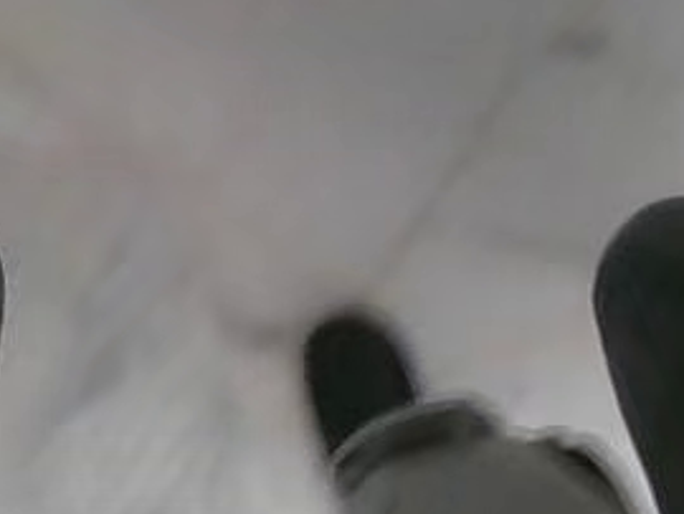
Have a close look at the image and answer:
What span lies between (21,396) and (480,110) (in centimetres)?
33.5

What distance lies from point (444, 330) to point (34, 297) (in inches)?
10.06

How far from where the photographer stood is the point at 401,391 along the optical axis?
60.6 centimetres

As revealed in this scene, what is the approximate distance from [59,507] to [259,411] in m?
0.143

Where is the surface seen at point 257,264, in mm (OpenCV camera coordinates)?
(-53, 5, 625)

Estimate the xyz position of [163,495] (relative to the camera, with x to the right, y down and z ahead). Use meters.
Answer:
(-0.114, 0.151, 0.640)

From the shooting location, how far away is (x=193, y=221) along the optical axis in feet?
2.034

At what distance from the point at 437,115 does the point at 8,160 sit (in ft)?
0.864

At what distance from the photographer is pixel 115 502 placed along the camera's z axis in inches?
25.15

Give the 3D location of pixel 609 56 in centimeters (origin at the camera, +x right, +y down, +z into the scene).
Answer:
(15.6, -11.8, 61.6)

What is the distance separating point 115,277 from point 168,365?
0.065m

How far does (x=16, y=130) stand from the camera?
0.608m

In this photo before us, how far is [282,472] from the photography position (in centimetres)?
64.3

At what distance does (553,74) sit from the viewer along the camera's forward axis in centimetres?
61.6

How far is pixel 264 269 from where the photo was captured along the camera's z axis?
626 mm

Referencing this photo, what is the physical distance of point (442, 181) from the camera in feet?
2.042

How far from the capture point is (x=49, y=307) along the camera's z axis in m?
0.622
